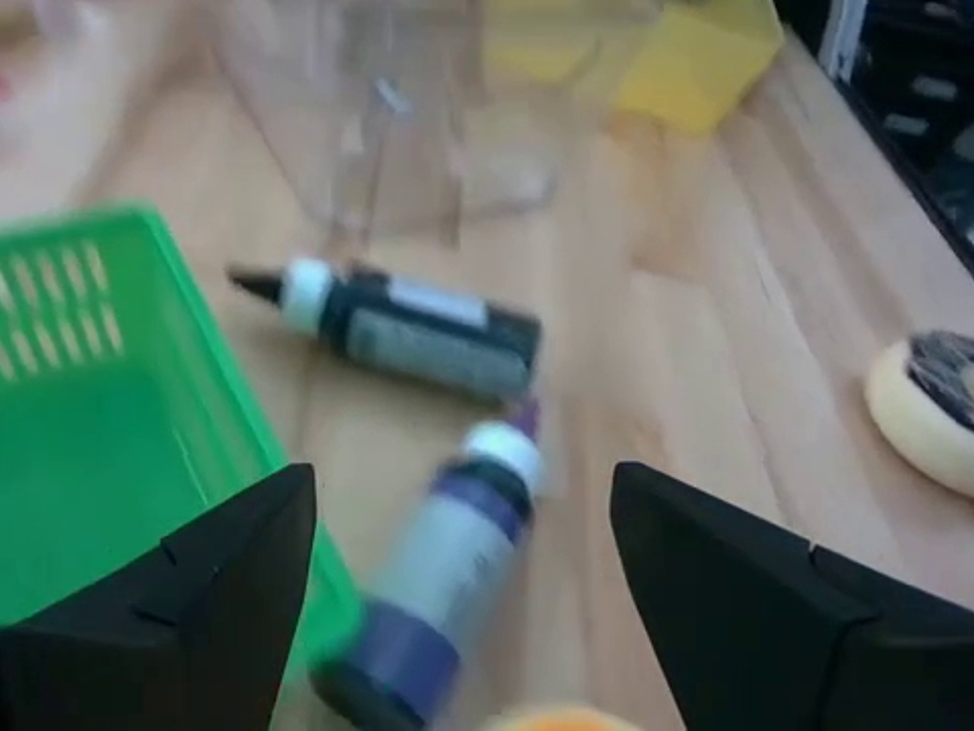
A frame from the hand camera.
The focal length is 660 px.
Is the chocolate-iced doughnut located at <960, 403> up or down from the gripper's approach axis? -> For pointing at the chocolate-iced doughnut located at <960, 403>, the required vertical shift in the gripper frame is down.
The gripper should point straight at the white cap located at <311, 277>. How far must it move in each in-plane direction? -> To line the gripper up with the white cap located at <311, 277>, it should move 0.047 m left and 0.006 m up.
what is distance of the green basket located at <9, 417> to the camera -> The green basket has a depth from the camera of 0.213 m.
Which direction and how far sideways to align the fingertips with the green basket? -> The side-to-side move that centers the gripper on the green basket is 0.141 m left.
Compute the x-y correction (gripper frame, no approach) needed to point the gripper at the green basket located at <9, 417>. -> The in-plane displacement from the gripper axis to the green basket located at <9, 417> amounts to 0.141 m left and 0.031 m down.
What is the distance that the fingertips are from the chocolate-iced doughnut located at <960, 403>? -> The chocolate-iced doughnut located at <960, 403> is located 0.264 m from the end effector's fingertips.
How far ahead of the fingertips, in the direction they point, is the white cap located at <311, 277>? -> The forward offset of the white cap located at <311, 277> from the gripper's fingertips along the gripper's pointing direction is 0.141 m.
